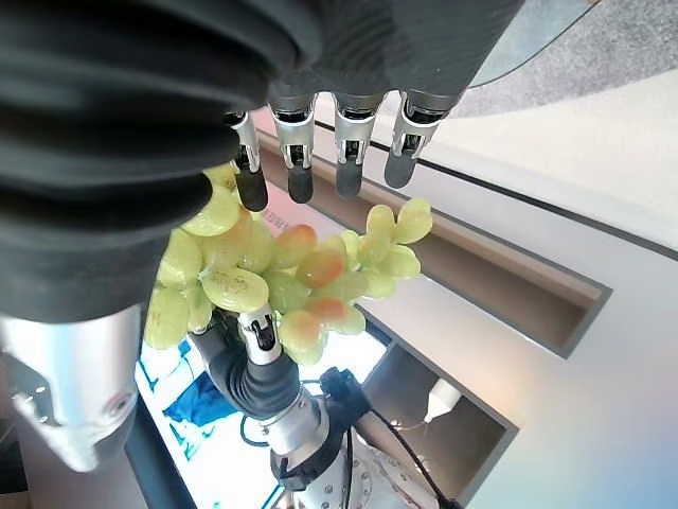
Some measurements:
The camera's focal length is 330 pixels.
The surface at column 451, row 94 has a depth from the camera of 4 inches.
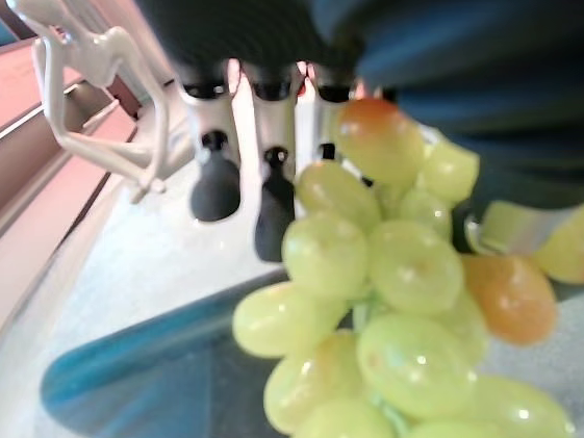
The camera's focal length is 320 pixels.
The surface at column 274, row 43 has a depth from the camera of 3 inches.
